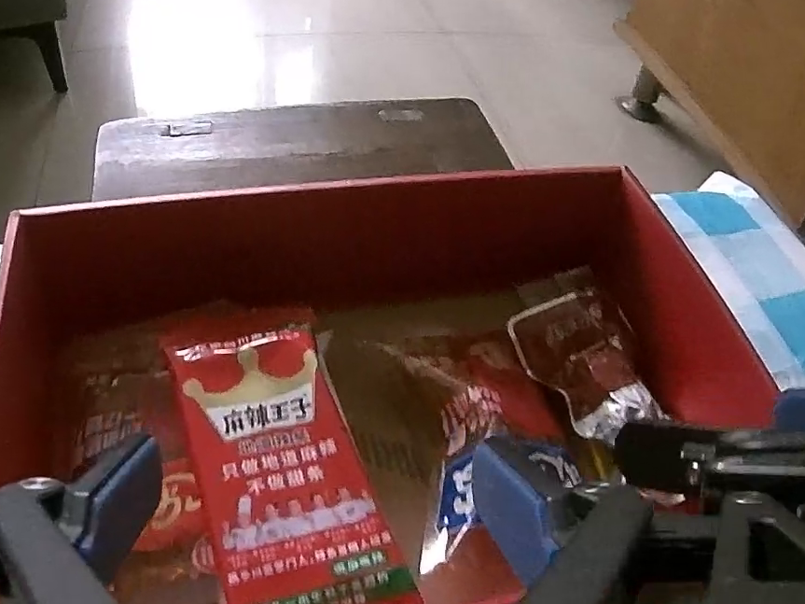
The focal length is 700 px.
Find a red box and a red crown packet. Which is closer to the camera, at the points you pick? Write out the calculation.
Red box: at (338, 236), depth ≈ 29.9 cm
Red crown packet: at (300, 461), depth ≈ 23.4 cm
Compare the depths: 23.4 < 29.9
Closer to the camera: red crown packet
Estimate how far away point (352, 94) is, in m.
0.937
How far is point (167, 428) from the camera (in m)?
0.254
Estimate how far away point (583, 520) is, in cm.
8.9
